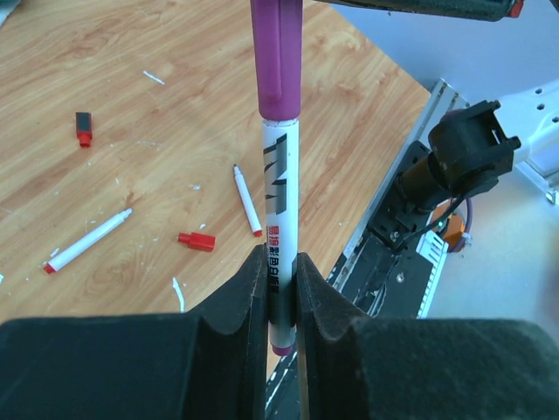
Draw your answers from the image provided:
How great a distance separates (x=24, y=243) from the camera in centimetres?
27.2

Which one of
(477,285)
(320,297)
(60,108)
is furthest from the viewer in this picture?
(477,285)

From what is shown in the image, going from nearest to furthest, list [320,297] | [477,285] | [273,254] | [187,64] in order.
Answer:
[320,297] → [273,254] → [187,64] → [477,285]

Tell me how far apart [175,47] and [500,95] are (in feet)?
1.911

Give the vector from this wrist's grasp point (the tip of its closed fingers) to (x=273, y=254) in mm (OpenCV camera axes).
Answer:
(-3, -5, -33)

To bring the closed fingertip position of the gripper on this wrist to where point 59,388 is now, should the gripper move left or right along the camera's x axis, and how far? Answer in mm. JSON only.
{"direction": "left", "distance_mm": 20}

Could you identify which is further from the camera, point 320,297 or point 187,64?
point 187,64

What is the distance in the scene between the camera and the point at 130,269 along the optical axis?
11.68 inches

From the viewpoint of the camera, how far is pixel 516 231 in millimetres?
552

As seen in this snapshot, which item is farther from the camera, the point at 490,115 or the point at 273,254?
the point at 490,115

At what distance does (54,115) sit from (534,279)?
666mm

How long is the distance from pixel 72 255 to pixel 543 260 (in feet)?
2.158

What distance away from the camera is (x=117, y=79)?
14.48 inches

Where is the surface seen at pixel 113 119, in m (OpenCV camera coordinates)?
(-0.175, -0.096, 0.347)

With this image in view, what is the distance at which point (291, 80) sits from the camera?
0.099 metres

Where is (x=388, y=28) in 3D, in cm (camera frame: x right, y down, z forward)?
(19.2, -34.2, 62.7)

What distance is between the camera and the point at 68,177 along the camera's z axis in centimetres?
30.6

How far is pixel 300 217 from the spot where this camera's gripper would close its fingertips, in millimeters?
243

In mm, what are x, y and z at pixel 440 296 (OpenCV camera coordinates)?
(197, 105, 429)

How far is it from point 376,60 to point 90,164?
489 mm

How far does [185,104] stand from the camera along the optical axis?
39.1 centimetres

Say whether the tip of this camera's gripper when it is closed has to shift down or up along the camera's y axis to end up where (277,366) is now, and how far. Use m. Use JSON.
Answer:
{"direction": "down", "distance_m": 0.123}

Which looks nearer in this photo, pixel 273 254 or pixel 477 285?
pixel 273 254

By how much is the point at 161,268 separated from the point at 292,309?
21.8 centimetres

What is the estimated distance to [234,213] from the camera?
0.360 m

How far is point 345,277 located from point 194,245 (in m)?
0.171

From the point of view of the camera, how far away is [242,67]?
0.451 metres
